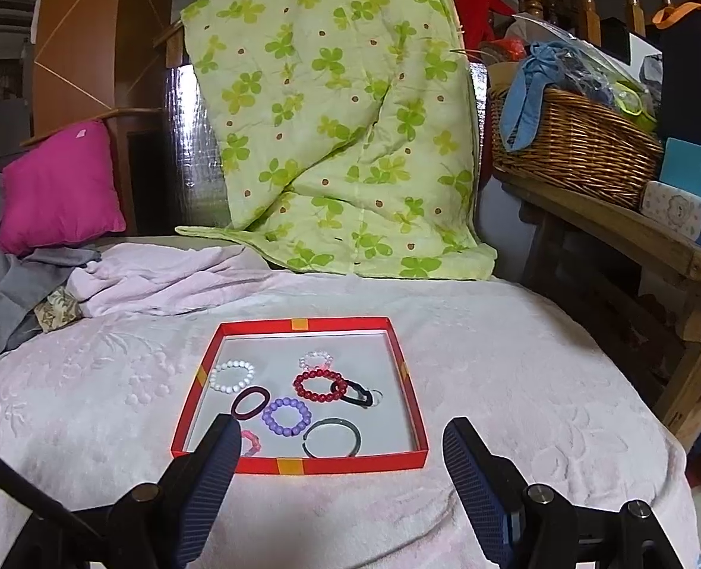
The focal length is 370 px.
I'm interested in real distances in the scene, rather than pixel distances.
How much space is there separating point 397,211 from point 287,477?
758 millimetres

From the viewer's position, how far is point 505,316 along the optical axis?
0.656 m

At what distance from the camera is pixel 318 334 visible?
557mm

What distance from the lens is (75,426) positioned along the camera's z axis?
347 millimetres

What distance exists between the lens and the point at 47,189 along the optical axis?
26.50 inches

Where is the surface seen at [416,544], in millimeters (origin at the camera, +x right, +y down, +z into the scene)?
(58, 215, 245)

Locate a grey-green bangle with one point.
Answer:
(333, 436)

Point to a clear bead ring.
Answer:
(316,360)

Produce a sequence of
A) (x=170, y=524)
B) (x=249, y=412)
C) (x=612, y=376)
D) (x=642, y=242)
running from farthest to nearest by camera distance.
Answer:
(x=612, y=376) → (x=642, y=242) → (x=249, y=412) → (x=170, y=524)

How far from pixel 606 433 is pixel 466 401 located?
21.1cm

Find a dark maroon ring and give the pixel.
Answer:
(251, 402)

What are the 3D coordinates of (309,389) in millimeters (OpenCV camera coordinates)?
(-52, 131, 443)

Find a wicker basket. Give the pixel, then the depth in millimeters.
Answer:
(577, 148), 625 millimeters

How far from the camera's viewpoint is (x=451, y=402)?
1.425 feet

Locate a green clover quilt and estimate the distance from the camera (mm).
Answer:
[339, 113], 933 mm

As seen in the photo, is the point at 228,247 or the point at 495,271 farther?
the point at 495,271

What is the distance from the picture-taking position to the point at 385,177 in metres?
0.990

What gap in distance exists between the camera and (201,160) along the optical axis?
3.552 ft

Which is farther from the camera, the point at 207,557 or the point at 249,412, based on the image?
the point at 249,412

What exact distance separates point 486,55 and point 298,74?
512mm

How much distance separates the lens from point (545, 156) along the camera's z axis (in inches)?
26.67

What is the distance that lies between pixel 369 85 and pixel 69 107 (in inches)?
36.18

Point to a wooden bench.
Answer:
(690, 255)
